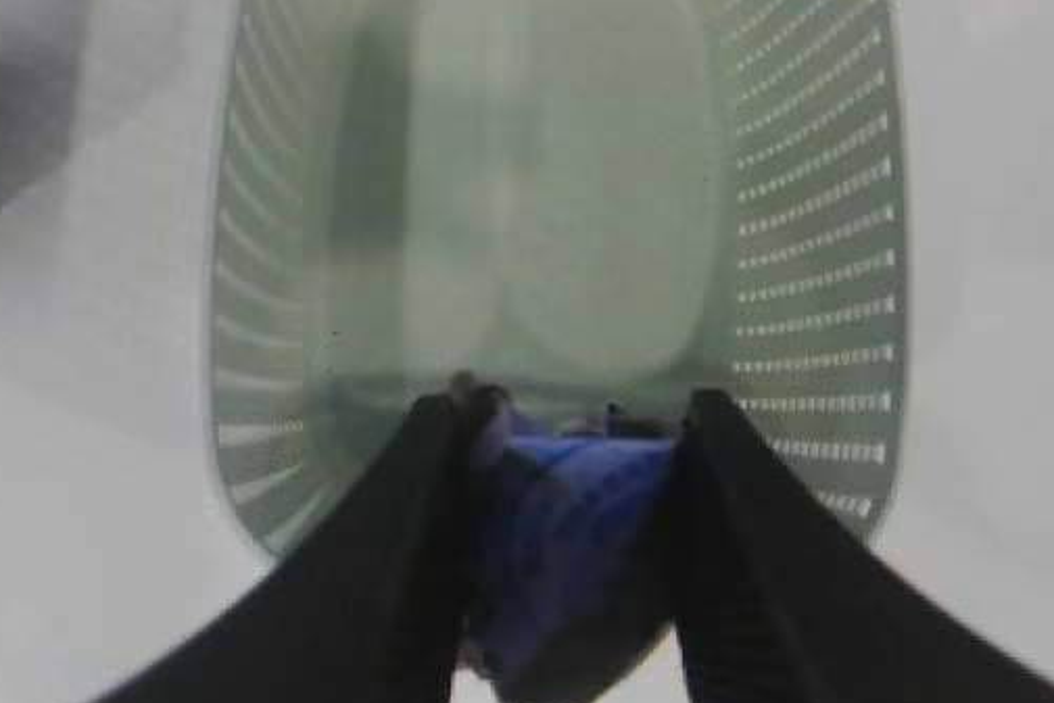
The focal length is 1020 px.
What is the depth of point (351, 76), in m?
0.315
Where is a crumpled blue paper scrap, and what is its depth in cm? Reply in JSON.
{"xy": [568, 553], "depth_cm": 9.9}
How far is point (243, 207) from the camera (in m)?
0.238
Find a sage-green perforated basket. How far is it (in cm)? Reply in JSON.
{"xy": [823, 165], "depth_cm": 27.7}
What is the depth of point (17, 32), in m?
0.301
